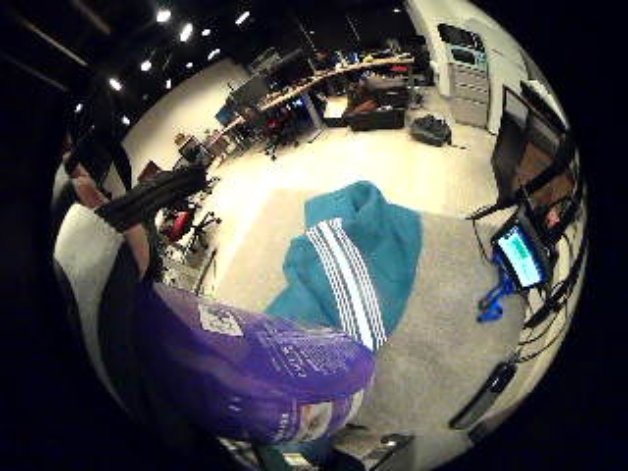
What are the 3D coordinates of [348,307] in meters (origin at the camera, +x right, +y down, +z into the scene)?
(0.047, 0.128, 0.216)

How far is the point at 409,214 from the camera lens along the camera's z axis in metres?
0.26

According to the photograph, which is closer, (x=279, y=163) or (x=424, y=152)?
(x=424, y=152)

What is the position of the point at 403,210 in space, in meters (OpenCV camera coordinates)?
(0.168, -0.032, 0.270)

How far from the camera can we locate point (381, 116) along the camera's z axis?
1.23 meters

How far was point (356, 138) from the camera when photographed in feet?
4.63

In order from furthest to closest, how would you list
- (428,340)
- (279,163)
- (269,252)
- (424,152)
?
1. (279,163)
2. (424,152)
3. (269,252)
4. (428,340)

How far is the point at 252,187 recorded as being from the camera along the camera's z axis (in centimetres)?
179.5

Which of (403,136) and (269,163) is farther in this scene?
(269,163)

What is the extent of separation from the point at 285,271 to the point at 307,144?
196.3cm

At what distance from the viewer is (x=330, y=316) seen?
0.708ft

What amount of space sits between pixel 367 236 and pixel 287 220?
254mm

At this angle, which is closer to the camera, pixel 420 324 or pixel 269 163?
pixel 420 324

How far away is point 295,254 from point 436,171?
1.17m

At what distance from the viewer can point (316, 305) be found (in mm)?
217

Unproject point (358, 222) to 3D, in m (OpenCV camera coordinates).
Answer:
(0.058, -0.006, 0.213)

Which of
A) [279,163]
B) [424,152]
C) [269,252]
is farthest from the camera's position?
[279,163]

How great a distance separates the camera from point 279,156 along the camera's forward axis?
1.94 meters

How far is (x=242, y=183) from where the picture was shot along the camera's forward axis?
1.99 metres

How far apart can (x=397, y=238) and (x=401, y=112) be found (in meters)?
1.60

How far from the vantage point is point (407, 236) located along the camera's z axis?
9.53 inches

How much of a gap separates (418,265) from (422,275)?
0.02m

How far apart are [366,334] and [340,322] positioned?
0.04 m
